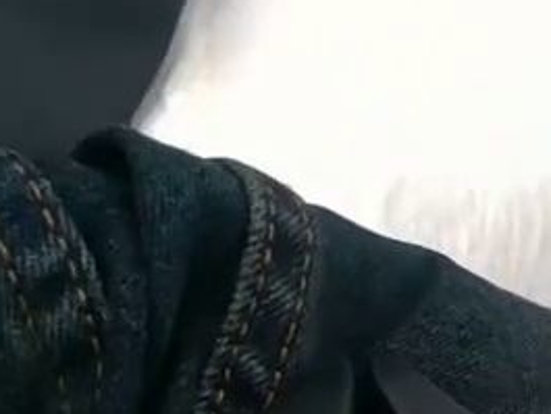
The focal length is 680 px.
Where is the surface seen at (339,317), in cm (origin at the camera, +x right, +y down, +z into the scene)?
(1.0, 1.8, 10.5)

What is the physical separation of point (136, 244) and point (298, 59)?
0.217ft

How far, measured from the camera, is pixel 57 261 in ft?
0.321

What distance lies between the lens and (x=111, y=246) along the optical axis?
103 millimetres

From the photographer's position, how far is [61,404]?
0.307ft

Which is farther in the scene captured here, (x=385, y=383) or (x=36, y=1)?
(x=36, y=1)

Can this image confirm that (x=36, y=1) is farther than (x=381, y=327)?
Yes

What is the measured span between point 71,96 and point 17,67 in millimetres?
12

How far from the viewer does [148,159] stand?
107 mm

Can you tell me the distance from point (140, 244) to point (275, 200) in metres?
0.022

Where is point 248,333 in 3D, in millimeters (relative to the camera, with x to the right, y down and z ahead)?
(-4, 19, 98)

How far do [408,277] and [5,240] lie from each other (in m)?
0.063

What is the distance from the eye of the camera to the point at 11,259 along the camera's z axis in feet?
0.315

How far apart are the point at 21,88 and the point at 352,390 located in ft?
0.328

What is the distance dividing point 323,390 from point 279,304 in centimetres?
1.7

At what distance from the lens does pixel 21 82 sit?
0.484ft

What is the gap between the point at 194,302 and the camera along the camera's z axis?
0.102 m

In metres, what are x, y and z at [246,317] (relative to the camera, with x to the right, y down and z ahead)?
(-0.004, 0.016, 0.098)

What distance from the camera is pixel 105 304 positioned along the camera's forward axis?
9.9 centimetres

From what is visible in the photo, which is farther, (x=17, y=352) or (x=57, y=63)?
(x=57, y=63)

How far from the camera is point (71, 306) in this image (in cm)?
9.6
